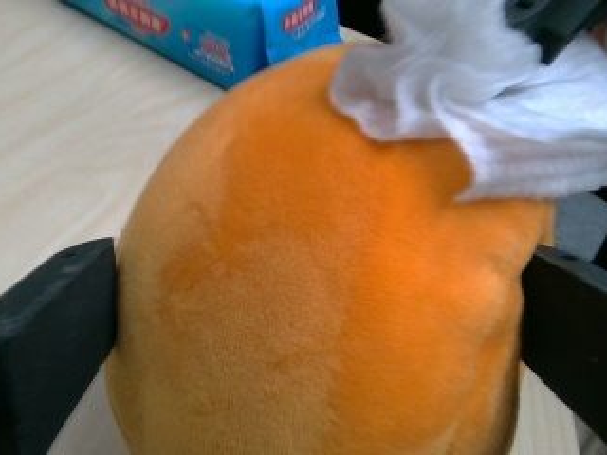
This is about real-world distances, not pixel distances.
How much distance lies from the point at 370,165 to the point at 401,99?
0.045 ft

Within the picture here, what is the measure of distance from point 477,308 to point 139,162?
19.0cm

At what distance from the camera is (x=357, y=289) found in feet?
0.22

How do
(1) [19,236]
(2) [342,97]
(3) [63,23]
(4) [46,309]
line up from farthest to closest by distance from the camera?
(3) [63,23] > (1) [19,236] > (2) [342,97] > (4) [46,309]

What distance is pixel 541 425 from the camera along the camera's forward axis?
17.4 centimetres

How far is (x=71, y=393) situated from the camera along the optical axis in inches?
2.68

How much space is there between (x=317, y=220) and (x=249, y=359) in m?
0.03

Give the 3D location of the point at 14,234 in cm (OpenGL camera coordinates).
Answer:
(-12.1, -0.3, -16.3)

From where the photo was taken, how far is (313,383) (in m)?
0.07

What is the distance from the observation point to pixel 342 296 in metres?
0.07

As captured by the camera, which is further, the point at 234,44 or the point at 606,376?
the point at 234,44

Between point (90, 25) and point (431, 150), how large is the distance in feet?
1.04

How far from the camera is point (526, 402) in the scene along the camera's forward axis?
180mm

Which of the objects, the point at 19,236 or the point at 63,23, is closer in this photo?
the point at 19,236

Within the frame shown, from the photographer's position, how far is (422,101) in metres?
0.08

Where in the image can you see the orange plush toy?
(315,283)

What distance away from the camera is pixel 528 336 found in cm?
8.4

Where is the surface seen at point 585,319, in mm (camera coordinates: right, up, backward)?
(48, -16, -75)
